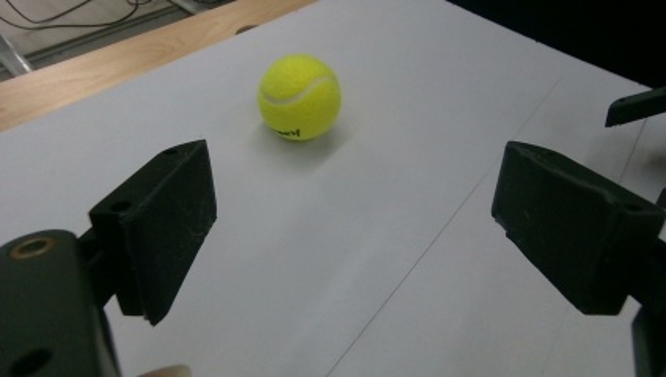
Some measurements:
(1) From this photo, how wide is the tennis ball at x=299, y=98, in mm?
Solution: 61 mm
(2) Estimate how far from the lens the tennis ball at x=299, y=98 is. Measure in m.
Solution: 0.241 m
